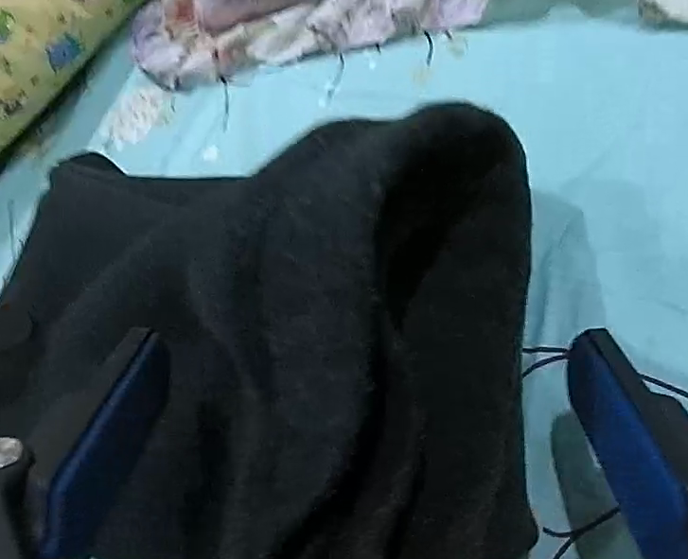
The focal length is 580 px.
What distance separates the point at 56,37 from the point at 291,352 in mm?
419

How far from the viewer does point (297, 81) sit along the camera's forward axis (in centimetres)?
30.0

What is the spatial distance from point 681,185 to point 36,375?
23.9 centimetres

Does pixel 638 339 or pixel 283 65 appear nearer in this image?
pixel 638 339

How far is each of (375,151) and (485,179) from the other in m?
0.025

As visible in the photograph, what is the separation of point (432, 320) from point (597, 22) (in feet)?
0.541

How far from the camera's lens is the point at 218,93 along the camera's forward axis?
1.131 ft

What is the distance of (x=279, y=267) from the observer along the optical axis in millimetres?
111

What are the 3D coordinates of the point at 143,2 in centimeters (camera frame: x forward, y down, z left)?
(44.4, -23.4, 17.9)

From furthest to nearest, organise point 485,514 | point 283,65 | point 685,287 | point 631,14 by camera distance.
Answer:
point 283,65
point 631,14
point 685,287
point 485,514

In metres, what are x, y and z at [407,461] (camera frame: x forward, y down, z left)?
(0.100, 0.033, -0.011)

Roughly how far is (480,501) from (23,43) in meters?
0.462

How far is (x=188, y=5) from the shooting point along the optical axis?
1.319 ft

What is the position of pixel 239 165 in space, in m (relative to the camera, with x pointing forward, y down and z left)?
(0.294, -0.058, 0.054)

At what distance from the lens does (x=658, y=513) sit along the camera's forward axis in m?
0.072

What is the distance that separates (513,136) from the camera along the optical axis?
0.112 m

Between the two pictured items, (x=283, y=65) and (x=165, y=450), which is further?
(x=283, y=65)

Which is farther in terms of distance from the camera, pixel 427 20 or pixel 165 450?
pixel 427 20

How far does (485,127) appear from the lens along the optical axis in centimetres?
10.7

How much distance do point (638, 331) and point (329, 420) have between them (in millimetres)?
97

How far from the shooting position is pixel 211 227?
12.9cm

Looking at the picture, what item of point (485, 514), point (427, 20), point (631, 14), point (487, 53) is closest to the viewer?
point (485, 514)

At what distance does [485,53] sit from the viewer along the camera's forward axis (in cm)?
22.8
